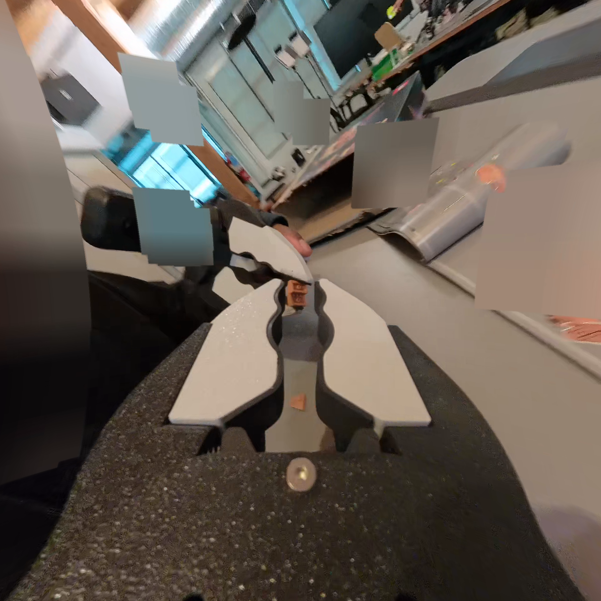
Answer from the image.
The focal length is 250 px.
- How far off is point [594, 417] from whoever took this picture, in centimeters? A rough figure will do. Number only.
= 11
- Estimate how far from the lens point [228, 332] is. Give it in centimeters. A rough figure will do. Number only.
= 9
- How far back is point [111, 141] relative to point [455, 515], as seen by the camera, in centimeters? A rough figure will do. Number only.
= 360
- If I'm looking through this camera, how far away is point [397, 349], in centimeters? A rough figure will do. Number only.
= 8
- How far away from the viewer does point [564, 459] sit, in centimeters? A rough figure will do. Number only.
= 11
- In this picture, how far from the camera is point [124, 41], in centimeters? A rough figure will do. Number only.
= 301
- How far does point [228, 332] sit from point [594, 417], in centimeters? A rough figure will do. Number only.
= 16
